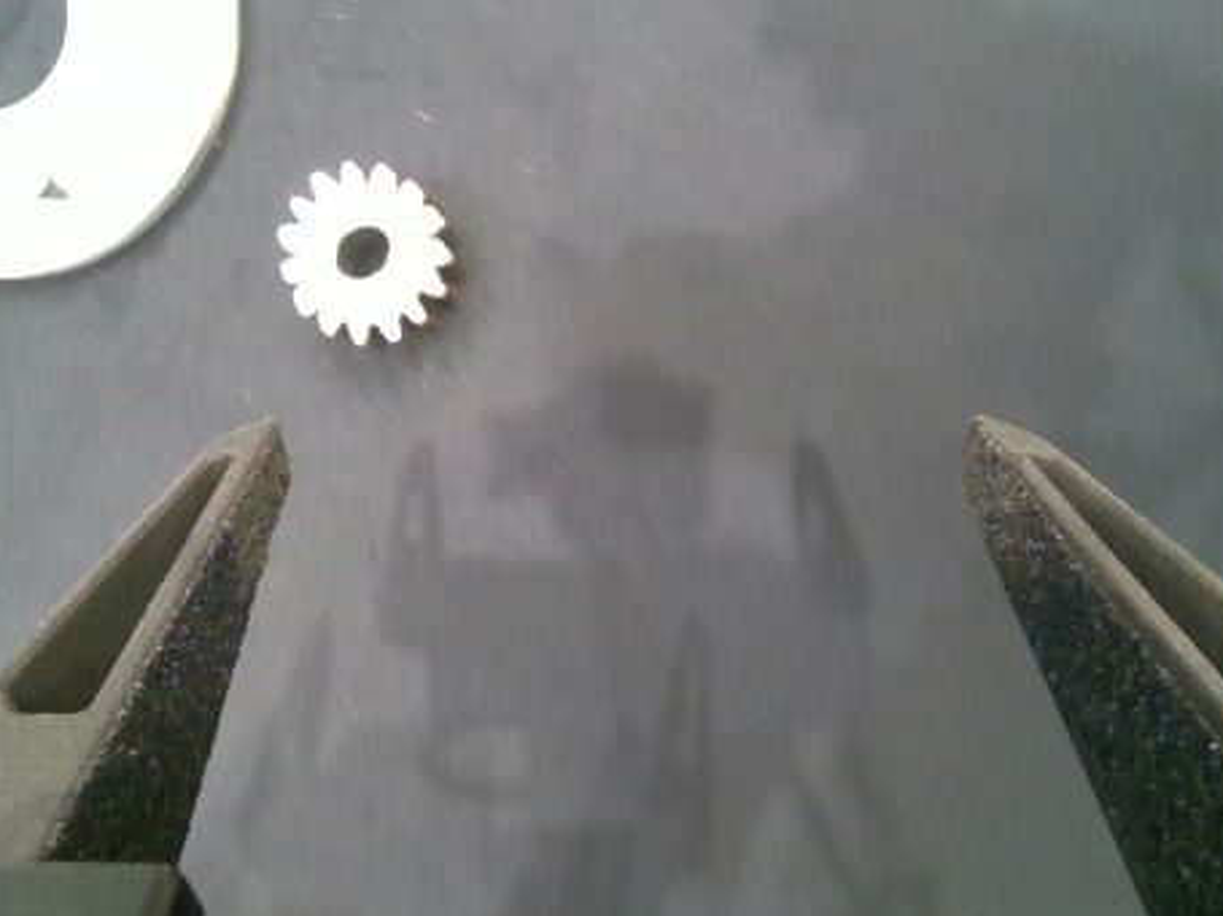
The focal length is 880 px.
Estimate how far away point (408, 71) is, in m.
0.238
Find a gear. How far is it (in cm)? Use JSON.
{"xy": [365, 246], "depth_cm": 23.2}
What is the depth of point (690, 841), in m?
0.250
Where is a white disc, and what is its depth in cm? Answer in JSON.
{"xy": [1, 192], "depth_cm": 24.5}
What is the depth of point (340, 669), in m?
0.254
